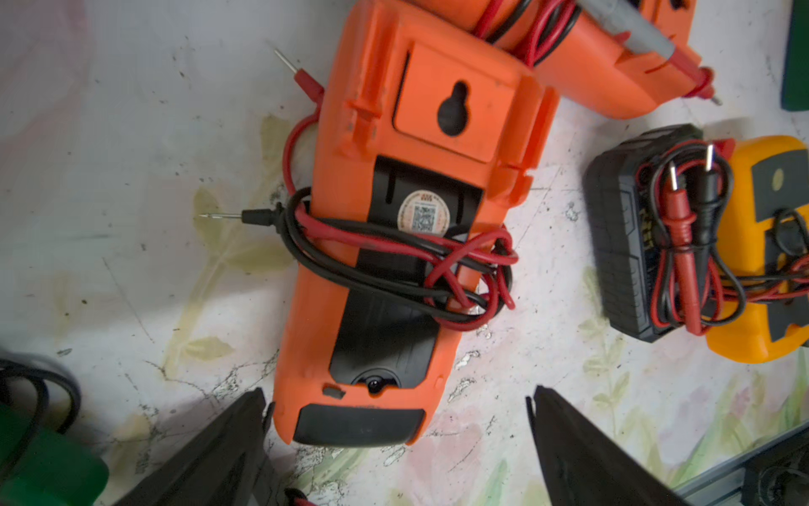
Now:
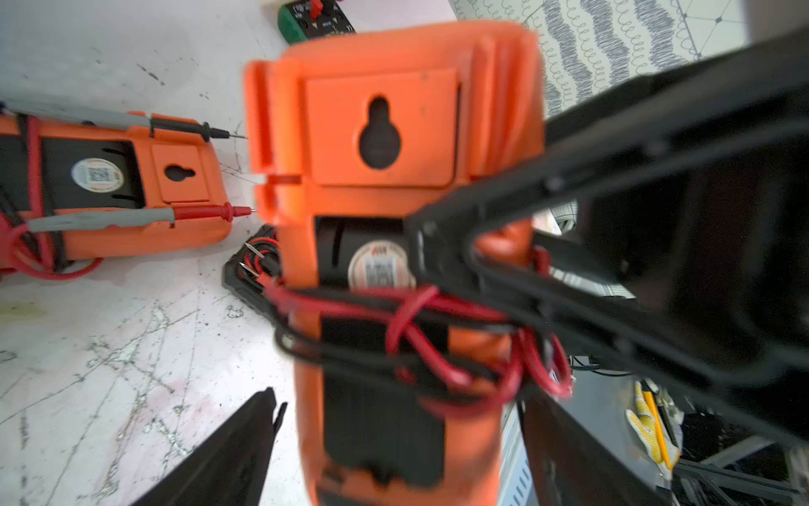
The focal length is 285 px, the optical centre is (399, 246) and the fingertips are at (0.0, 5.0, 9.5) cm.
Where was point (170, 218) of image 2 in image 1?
[666, 57]
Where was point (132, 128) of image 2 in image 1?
out of view
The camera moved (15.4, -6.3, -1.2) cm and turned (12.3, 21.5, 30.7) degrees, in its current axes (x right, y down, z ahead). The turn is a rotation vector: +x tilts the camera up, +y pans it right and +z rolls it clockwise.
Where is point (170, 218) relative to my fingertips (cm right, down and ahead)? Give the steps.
Match in image 1: (666, 57)
Lens distortion: small
With the camera's turn undone = (666, 57) rotated by (-12.3, -21.5, -30.7) degrees = (420, 101)
Shift in x = 420 − 170 = 250 px
Pixels from centre = 420 − 399 = 21 px
Depth = (focal length × move right − pixels from centre × move ahead) ÷ shift = (285 × 15.4 − 21 × (-1.2)) ÷ 250 = (4389 − (-25.2)) ÷ 250 = 4414.2 ÷ 250 = 17.7 cm
Right of the camera ≈ -14.3 cm
Down from the camera ≈ -1.6 cm
From the fingertips = (right, down, depth) − fingertips = (-14.3, -1.6, 17.7) − (0.0, 5.0, 9.5) = (-14.3, -6.6, 8.2) cm
Between the fingers? no
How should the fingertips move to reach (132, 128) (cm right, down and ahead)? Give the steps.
Match in image 1: out of view, so can't triangulate
Depth ≈ 17.7 cm
Right of the camera ≈ -16.7 cm
Down from the camera ≈ -6.9 cm
From the fingertips = (right, down, depth) − fingertips = (-16.7, -6.9, 17.7) − (0.0, 5.0, 9.5) = (-16.7, -11.9, 8.2) cm
Between the fingers? no
